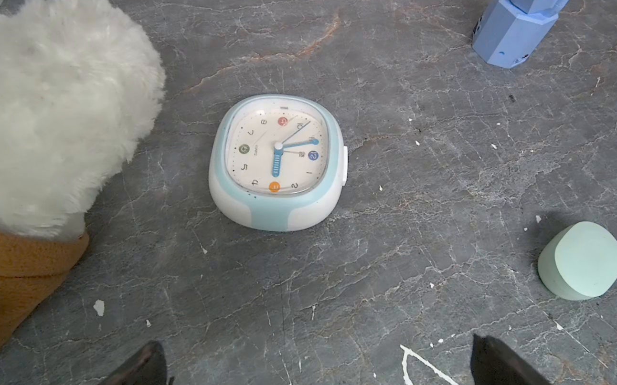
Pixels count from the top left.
Query: Report the point-to-point distance between point x=110, y=328 and point x=482, y=34. I need it in cm. Return JSON.
Result: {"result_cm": 40.4}
Query: Need to know the nearer one: point x=615, y=126 or point x=482, y=206. Return JSON.
Result: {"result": "point x=482, y=206"}
Query: From where the camera sits, does point x=110, y=328 lie nearer than point x=2, y=227? Return JSON.
Result: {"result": false}
